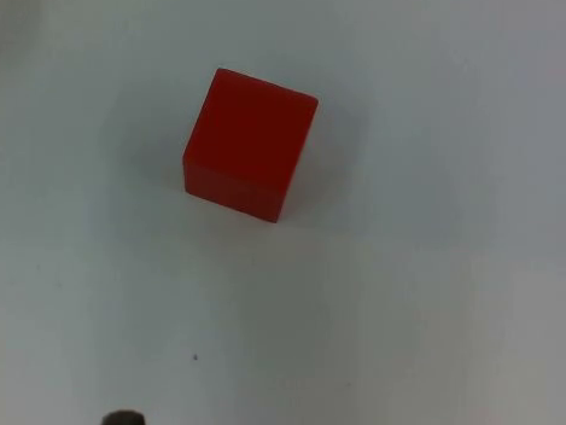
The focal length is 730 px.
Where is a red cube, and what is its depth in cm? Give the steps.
Pixel: (250, 143)
Edge pixels: (224, 205), (267, 82)
Size in pixels = √((267 - 224)² + (205 - 82)²) = 130 px
True size ≈ 6.3 cm
Distance from the camera = focal length · true size / size in pixels = 730 · 6.3 / 130 = 35.4 cm
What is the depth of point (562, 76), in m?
0.39
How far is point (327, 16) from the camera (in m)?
0.40
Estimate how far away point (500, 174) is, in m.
0.37
